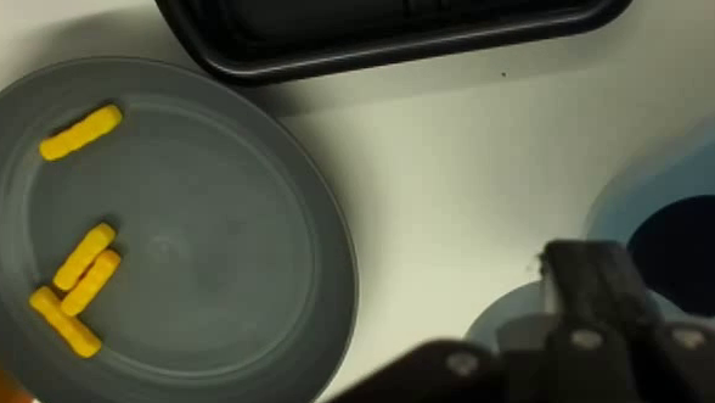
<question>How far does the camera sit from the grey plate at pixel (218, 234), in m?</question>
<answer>It's 0.561 meters away.</answer>
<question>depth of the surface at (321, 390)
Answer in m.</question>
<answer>0.559 meters.</answer>
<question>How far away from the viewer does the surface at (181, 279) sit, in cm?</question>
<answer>Roughly 57.7 centimeters.</answer>
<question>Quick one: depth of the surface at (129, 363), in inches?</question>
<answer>The depth is 23.7 inches.</answer>
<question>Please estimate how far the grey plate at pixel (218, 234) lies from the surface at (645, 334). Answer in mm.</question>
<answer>Just about 450 millimeters.</answer>
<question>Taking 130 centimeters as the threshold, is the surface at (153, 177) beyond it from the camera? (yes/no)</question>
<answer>No</answer>
